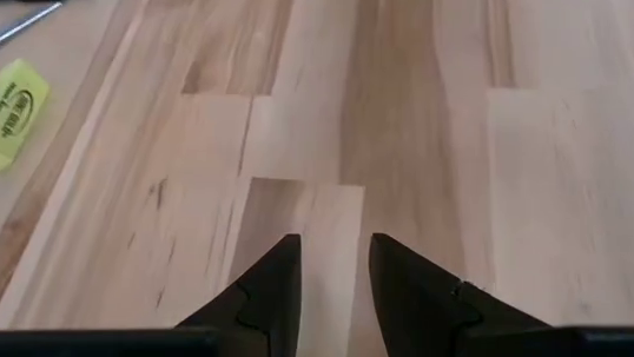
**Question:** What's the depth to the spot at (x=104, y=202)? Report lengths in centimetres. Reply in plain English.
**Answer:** It's 15cm away.

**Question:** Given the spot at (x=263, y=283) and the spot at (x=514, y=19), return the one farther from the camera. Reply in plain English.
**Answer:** That's the spot at (x=514, y=19).

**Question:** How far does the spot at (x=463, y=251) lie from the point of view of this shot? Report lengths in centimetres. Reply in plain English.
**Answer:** It's about 13cm away.

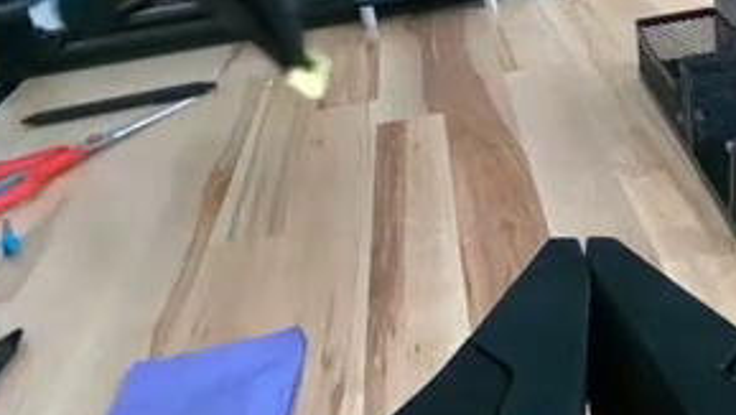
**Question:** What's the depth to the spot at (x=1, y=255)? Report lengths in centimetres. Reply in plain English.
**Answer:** It's 49cm away.

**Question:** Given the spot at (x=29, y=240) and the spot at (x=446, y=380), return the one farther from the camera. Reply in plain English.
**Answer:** That's the spot at (x=29, y=240).

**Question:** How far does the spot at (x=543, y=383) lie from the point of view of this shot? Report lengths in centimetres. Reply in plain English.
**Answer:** It's about 7cm away.

